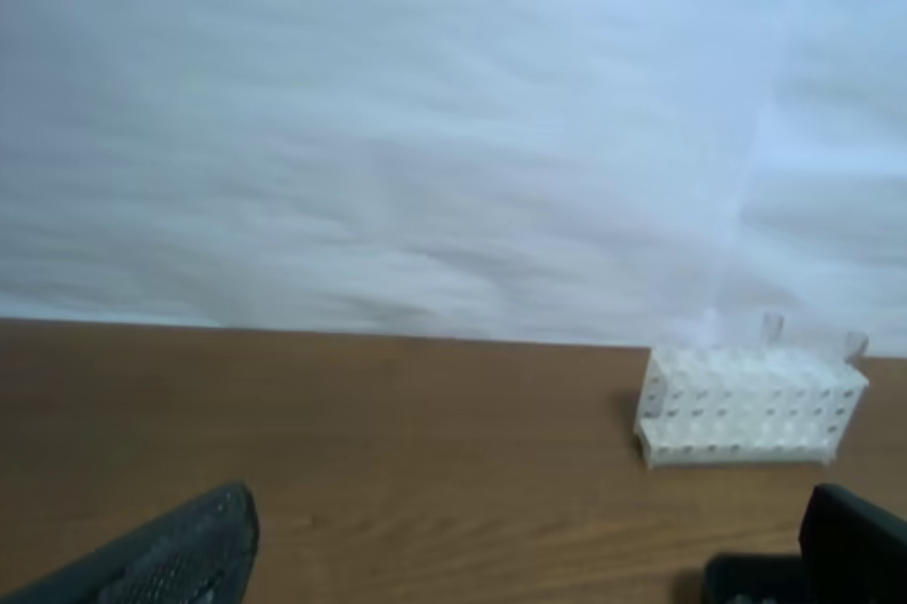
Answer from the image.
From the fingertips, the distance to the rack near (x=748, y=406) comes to 423 mm.
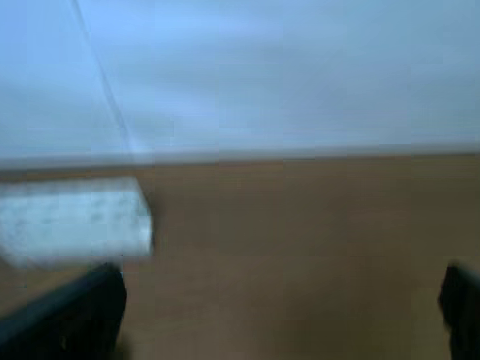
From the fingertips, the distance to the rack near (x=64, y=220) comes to 402 mm.
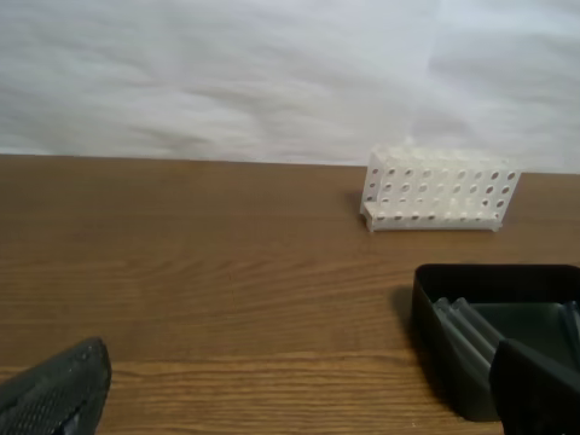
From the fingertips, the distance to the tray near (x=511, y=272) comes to 337 mm.
